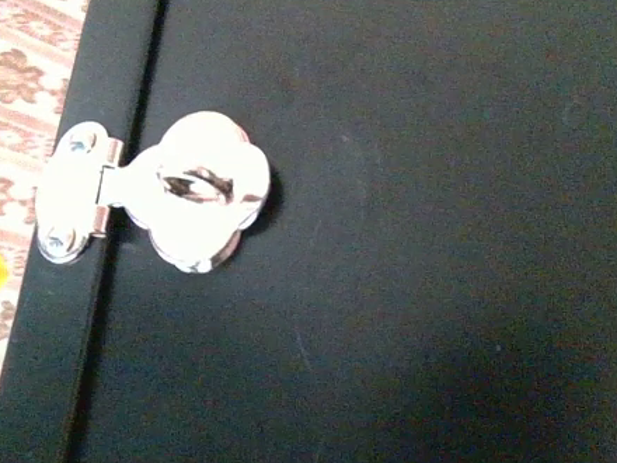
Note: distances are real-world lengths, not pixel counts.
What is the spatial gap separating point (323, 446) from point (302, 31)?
0.058m

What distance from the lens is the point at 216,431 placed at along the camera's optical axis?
6.9 cm

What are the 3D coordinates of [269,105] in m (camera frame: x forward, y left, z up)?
(0.080, 0.006, 0.018)

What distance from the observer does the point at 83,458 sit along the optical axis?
72 millimetres

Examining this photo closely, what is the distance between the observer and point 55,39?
671 mm

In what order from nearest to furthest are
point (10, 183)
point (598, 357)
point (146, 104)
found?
point (598, 357)
point (146, 104)
point (10, 183)

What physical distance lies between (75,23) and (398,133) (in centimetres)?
73.1

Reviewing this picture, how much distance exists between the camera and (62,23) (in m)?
0.677

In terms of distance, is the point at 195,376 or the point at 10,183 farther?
the point at 10,183

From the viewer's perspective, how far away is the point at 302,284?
0.072m

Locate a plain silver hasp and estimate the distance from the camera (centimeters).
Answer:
(160,191), 7.5 centimeters

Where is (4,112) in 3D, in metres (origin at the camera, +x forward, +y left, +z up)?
(0.628, 0.359, 0.140)

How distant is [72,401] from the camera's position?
2.88 inches

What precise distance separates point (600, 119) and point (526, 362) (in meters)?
0.030

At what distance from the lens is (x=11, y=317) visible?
2.006ft

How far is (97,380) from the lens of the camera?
75 mm

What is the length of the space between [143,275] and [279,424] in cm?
2.9

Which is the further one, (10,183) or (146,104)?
(10,183)
